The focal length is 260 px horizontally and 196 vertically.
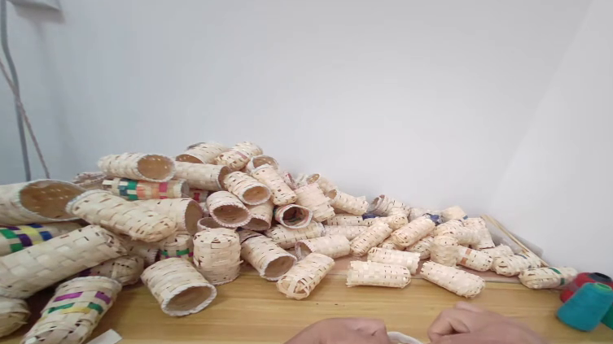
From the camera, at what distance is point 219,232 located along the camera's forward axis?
429 millimetres

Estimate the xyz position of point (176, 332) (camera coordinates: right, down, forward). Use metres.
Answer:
(-0.162, 0.268, 0.321)

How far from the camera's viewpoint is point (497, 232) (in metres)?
0.598

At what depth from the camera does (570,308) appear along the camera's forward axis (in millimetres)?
287

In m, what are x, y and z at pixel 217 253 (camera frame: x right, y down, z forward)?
(-0.131, 0.166, 0.406)

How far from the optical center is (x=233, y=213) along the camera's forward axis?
555 millimetres

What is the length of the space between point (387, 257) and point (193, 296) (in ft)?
1.103

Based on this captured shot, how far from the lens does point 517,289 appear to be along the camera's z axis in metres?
0.414

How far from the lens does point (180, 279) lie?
362 millimetres

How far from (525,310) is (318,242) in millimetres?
439

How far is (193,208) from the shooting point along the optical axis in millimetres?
524

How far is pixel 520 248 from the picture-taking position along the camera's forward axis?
20.14 inches

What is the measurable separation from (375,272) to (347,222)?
0.255 metres

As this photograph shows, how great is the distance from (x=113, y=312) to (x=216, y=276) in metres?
0.127

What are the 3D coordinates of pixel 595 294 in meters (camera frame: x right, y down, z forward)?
(0.453, 0.248, 0.272)

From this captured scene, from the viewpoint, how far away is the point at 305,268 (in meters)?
0.406

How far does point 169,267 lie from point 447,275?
452mm

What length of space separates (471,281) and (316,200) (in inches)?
15.09
